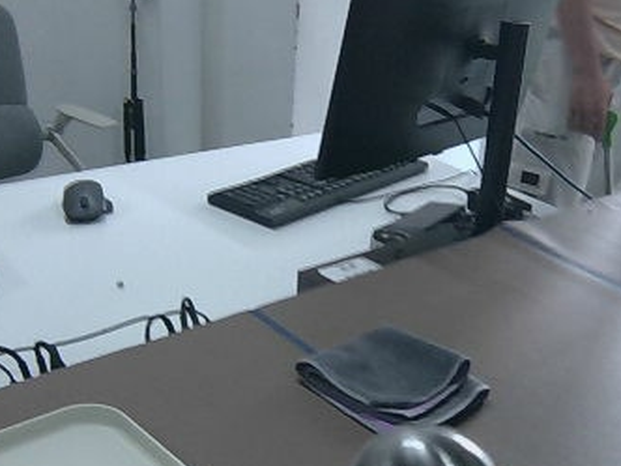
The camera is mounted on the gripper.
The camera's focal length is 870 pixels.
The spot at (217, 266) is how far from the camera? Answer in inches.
47.3 inches
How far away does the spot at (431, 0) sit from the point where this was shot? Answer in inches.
43.8 inches
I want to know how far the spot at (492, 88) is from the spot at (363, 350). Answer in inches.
22.7 inches
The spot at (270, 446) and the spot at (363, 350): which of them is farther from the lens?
The spot at (363, 350)
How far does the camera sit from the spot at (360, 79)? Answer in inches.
42.7 inches
